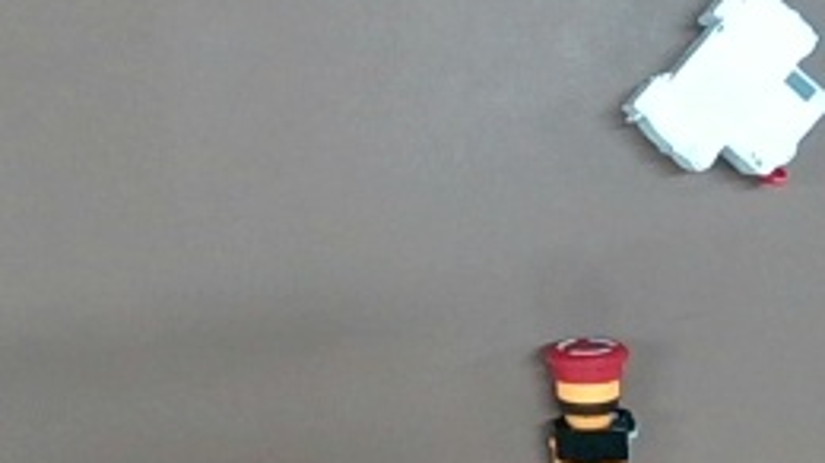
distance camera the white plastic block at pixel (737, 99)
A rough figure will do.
54 centimeters
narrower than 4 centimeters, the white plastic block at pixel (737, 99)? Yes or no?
no
